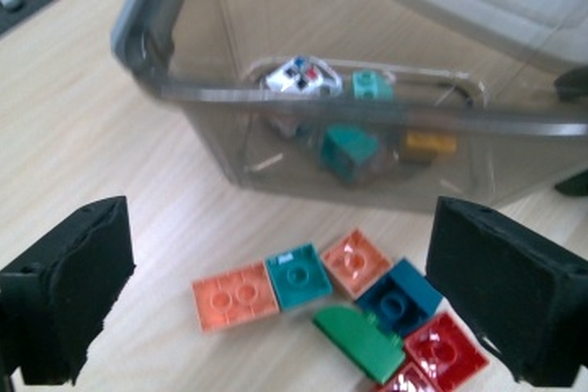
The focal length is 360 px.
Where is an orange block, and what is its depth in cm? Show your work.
Pixel: (234, 294)
Edges: (199, 308), (272, 286)
Apparent span = √((272 - 199)² + (308 - 286)²) = 76 px
Physical span ≈ 4.6 cm
Depth = focal length · physical span / apparent span = 360 · 4.6 / 76 = 21.8 cm
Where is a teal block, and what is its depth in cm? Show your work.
Pixel: (299, 278)
Edges: (274, 285), (321, 267)
Apparent span = √((321 - 274)² + (285 - 267)²) = 50 px
Physical span ≈ 3.1 cm
Depth = focal length · physical span / apparent span = 360 · 3.1 / 50 = 22.3 cm
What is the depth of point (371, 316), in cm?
19.6
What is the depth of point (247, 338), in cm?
22.3
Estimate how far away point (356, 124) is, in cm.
13.3
